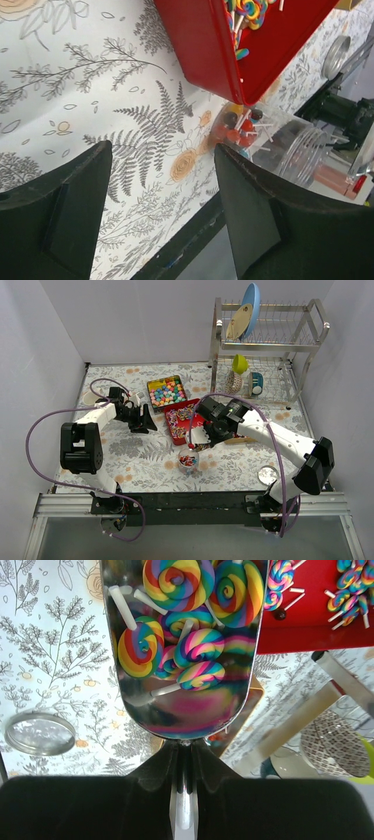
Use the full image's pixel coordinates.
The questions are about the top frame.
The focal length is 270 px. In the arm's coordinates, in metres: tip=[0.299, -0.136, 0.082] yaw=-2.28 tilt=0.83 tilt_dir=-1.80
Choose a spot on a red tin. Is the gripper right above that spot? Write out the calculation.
Red tin: pixel (188, 22)
Where the gripper would land: (97, 106)
Offset right in the image ≈ 0.055 m
Offset up in the image ≈ 0.054 m
Image right, in the arm's axes = (cos(yaw), sin(yaw)) = (cos(-2.28), sin(-2.28)) = (-0.651, -0.759)
Image up, in the arm's axes = (-sin(yaw), cos(yaw)) = (0.759, -0.651)
Move = offset right * image right + offset up * image up = 0.055 * (-0.651, -0.759) + 0.054 * (0.759, -0.651) = (0.005, -0.077) m
New position = tip + move = (0.299, -0.136) + (0.005, -0.077) = (0.304, -0.213) m
Distance to move = sqrt(0.005^2 + (-0.077)^2) = 0.077 m
Lined up (within 0.02 m)? 0.077 >= 0.02, so no
